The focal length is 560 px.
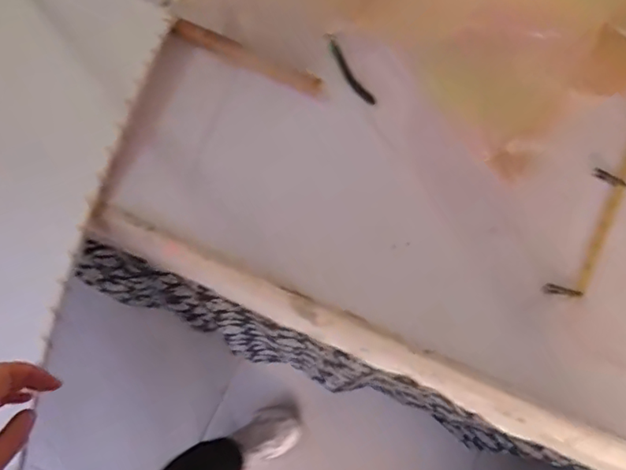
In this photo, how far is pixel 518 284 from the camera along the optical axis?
0.609 metres

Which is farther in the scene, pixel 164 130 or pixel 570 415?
pixel 164 130

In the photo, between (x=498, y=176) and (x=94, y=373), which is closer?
(x=498, y=176)

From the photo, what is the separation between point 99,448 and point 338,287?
0.981m

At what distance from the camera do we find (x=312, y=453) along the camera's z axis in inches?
50.80

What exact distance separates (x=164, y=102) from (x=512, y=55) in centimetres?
41.1

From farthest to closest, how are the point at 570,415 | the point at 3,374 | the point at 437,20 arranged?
the point at 437,20 > the point at 570,415 > the point at 3,374

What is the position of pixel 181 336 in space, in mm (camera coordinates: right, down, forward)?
(-322, 249, 1363)

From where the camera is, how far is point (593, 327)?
0.594 metres

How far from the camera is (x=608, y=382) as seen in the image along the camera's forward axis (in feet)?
1.904

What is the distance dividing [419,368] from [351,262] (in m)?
0.136

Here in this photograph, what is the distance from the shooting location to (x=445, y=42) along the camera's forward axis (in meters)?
0.651

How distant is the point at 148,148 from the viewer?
64.5 cm

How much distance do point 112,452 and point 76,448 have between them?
8.3cm

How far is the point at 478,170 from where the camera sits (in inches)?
24.00

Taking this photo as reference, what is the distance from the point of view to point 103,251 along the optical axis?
0.882 m

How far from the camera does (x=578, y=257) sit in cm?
60.5

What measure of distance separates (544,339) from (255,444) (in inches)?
30.46

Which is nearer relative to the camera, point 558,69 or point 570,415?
point 570,415

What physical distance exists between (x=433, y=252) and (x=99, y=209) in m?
0.380

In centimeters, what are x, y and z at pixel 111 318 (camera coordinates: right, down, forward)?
(-48.2, 19.9, 133.1)

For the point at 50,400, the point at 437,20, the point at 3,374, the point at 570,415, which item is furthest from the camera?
the point at 50,400

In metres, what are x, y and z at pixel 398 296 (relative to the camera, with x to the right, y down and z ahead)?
(0.094, 0.068, 0.613)
